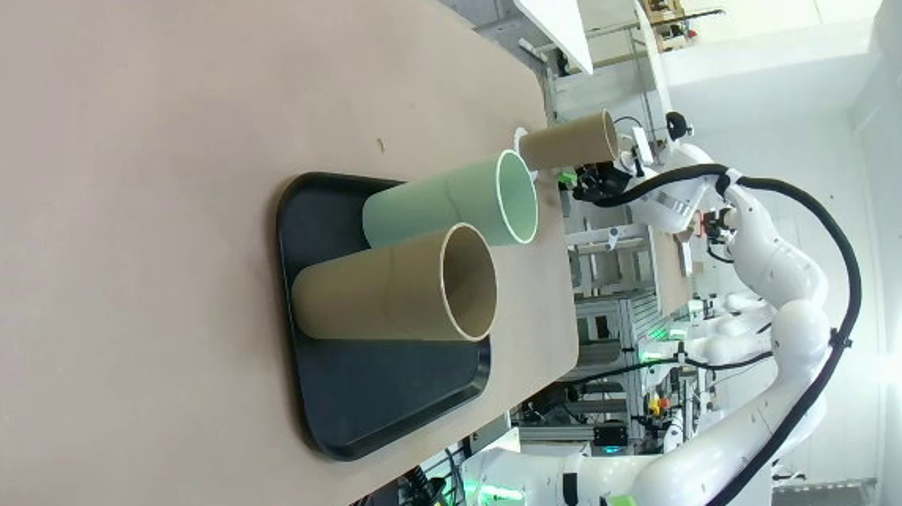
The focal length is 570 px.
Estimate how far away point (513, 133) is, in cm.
93.0
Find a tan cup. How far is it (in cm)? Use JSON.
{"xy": [424, 286], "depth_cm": 38.7}
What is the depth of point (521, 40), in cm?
353.6
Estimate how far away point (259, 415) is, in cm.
43.7
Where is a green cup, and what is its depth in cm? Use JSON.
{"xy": [488, 194], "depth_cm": 47.7}
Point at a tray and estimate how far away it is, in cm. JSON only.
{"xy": [365, 391], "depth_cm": 54.8}
